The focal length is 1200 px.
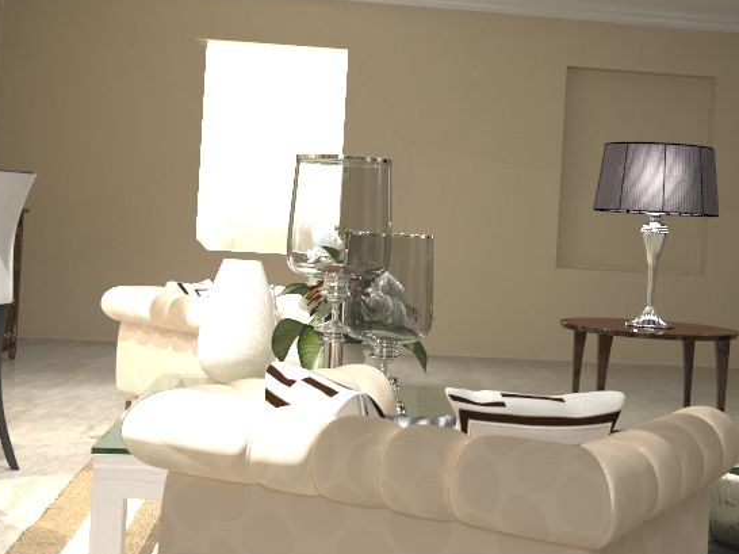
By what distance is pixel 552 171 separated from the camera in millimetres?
7815

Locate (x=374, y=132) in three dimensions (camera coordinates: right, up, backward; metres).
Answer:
(0.03, 0.94, -7.74)

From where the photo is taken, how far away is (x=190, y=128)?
7.68 metres

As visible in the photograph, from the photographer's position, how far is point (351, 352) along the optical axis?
3563mm

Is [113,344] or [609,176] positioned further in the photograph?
[113,344]

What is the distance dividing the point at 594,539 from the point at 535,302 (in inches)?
250

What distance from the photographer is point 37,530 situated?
3.11 metres

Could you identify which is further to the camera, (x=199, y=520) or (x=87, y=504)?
(x=87, y=504)

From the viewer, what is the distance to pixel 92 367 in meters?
6.41

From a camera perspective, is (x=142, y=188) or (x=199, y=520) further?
(x=142, y=188)

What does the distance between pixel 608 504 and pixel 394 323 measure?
1.51 m

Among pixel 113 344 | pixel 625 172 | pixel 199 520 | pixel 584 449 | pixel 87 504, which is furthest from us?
pixel 113 344

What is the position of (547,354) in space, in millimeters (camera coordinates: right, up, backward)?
(1175, -509, -7873)

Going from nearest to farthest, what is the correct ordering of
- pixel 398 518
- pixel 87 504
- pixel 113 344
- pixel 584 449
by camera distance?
pixel 584 449 → pixel 398 518 → pixel 87 504 → pixel 113 344

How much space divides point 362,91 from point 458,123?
0.66 meters

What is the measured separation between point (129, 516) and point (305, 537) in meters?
1.59

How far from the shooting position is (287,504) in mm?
1869

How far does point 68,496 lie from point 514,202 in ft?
15.7

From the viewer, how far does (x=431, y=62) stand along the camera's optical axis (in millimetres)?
7741

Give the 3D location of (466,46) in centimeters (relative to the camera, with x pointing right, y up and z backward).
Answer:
(63, 150, -774)

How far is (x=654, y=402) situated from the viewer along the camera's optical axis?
6.07 metres

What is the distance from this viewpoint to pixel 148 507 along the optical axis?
135 inches

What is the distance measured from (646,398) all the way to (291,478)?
4.68m
